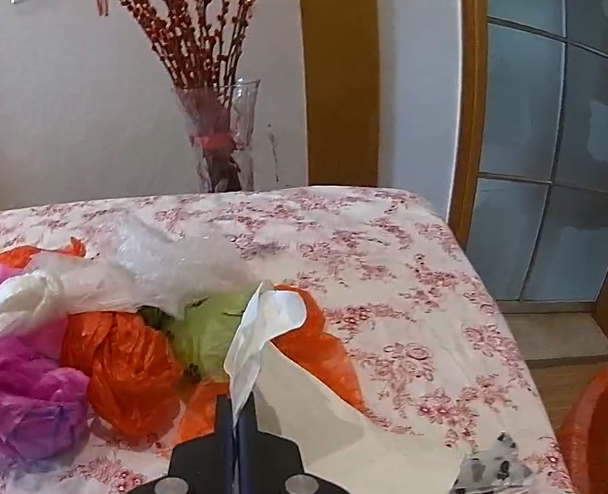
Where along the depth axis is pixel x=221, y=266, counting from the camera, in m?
About 0.27 m.
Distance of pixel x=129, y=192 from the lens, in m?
About 0.97 m.
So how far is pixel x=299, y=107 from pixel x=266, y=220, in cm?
About 50 cm.
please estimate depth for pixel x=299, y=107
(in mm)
About 874 mm.
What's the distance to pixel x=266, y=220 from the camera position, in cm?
About 46 cm.
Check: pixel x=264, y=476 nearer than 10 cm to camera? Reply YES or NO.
YES.
